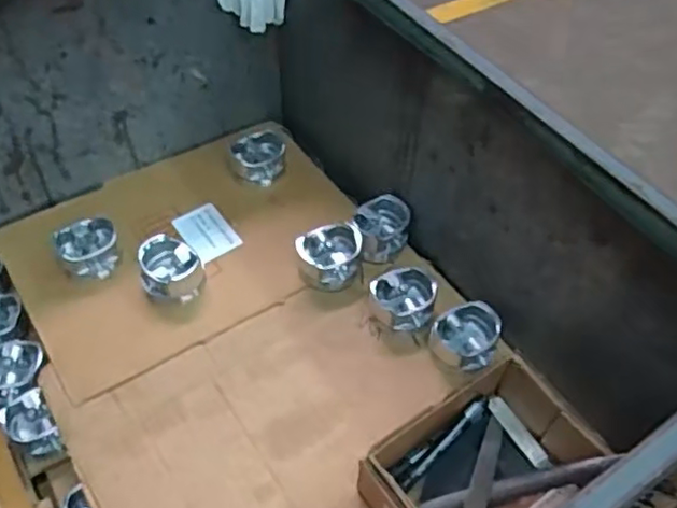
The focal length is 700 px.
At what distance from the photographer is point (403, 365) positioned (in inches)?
32.22

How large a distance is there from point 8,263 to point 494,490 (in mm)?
637

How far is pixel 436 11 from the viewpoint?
2042mm

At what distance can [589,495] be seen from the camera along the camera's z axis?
413 millimetres

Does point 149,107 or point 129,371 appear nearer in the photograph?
point 129,371

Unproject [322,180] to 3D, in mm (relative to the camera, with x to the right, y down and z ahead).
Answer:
(-23, -106, 1003)

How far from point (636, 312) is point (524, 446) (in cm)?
20.2

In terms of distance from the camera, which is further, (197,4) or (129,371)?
(197,4)

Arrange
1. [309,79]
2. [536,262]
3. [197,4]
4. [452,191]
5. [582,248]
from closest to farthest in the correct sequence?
[582,248], [536,262], [452,191], [197,4], [309,79]

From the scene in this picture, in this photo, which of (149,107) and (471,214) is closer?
(471,214)

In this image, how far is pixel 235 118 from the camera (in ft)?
3.367

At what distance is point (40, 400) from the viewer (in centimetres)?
78.0

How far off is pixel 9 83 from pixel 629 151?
50.11 inches

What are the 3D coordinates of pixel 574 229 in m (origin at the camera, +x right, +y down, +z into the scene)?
(0.216, -0.022, 0.641)

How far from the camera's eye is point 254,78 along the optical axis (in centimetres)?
99.6

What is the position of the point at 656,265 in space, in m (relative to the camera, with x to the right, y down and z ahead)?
(0.260, 0.009, 0.572)

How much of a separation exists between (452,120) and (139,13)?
1.318 feet

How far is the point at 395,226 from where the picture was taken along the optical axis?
89.3 centimetres

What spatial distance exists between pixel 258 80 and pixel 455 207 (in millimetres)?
380

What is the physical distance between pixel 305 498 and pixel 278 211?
16.04 inches

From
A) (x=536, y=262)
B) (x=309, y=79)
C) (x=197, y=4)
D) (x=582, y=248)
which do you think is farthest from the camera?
(x=309, y=79)

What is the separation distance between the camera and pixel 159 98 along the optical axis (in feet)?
3.066

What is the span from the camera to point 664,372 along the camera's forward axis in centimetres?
62.0
